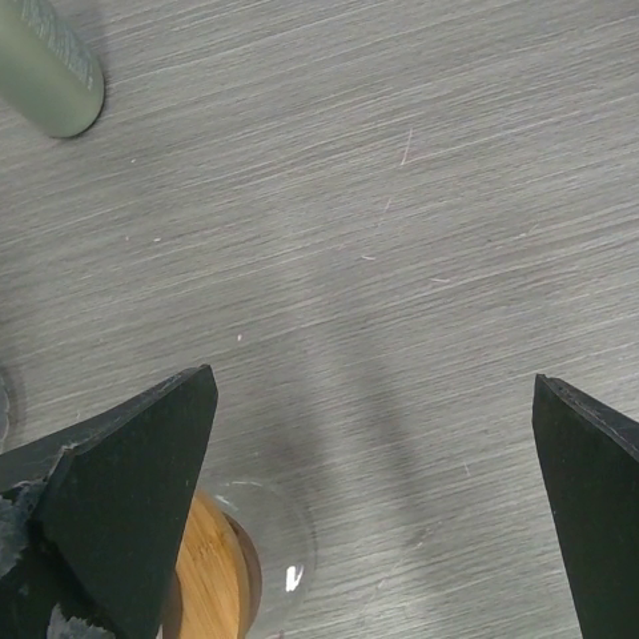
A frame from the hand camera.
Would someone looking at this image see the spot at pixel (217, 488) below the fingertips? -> Yes.
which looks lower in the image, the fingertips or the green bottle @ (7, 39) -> The fingertips are lower in the image.
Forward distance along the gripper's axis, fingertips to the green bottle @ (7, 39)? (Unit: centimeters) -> That'd be 24.8 cm.
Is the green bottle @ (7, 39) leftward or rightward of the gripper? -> Left, I think.
